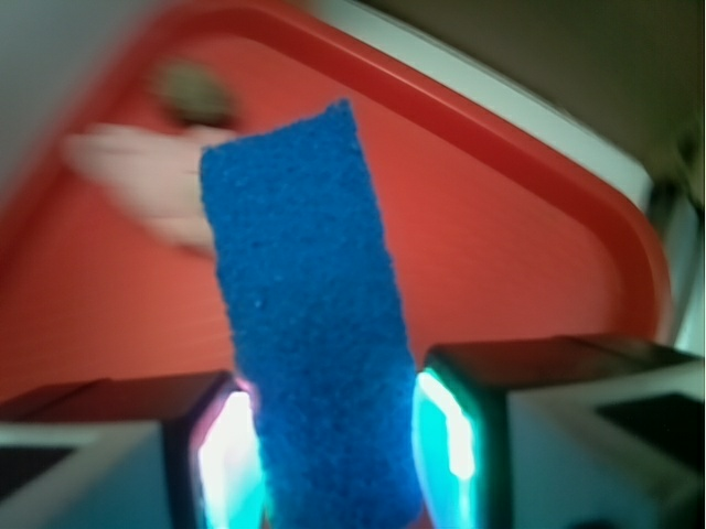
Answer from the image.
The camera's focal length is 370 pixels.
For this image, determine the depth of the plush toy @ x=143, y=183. about 17.7 centimetres
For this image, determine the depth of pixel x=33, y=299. about 17.7 centimetres
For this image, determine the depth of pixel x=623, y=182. about 20.1 centimetres
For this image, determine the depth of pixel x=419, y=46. about 20.9 centimetres
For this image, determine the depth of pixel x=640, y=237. about 17.7 centimetres
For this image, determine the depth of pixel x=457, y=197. about 19.4 centimetres
